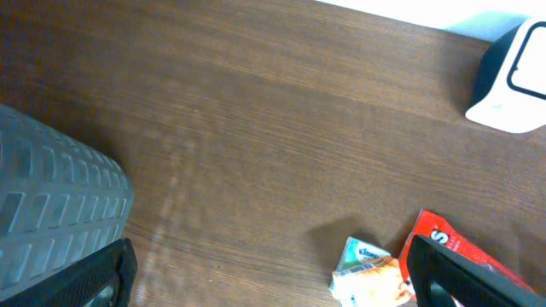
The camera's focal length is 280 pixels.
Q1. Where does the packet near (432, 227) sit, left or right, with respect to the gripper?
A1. Confirmed: right.

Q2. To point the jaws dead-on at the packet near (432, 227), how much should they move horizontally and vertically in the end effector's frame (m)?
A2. The in-plane displacement from the gripper axis to the packet near (432, 227) amounts to 0.213 m right and 0.178 m down.

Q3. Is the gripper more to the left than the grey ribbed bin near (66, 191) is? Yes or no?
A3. no

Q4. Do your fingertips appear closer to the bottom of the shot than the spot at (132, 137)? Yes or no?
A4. Yes.

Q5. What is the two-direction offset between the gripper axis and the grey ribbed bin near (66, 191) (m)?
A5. The gripper should go 0.171 m left and 0.055 m down.

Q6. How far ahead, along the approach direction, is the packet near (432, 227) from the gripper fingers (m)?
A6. 0.218 m ahead.

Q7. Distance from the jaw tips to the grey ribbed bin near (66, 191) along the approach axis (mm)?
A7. That'd be 119 mm.

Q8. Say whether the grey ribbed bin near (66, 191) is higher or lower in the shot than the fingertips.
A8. The grey ribbed bin near (66, 191) is higher in the shot.

